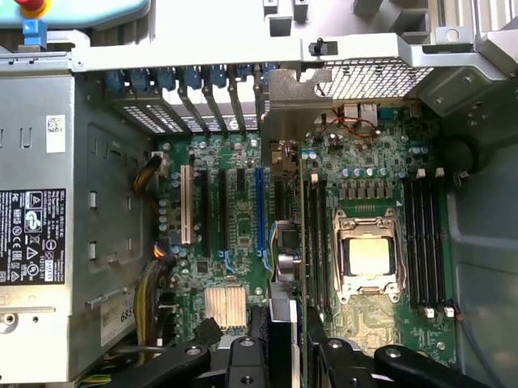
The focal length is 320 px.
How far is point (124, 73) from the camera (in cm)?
24.9
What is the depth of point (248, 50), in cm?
21.4
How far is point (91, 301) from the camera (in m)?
0.231
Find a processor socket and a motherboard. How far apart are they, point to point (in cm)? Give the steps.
Processor socket: at (369, 267), depth ≈ 34.3 cm
Motherboard: at (364, 197), depth ≈ 35.4 cm
Gap in the image plane ≈ 7.5 cm
Depth gap = 35.4 - 34.3 = 1.1 cm
Straight-line distance = sqrt(gap in the image plane^2 + depth gap^2) = sqrt(7.5^2 + 1.1^2) = 7.6 cm
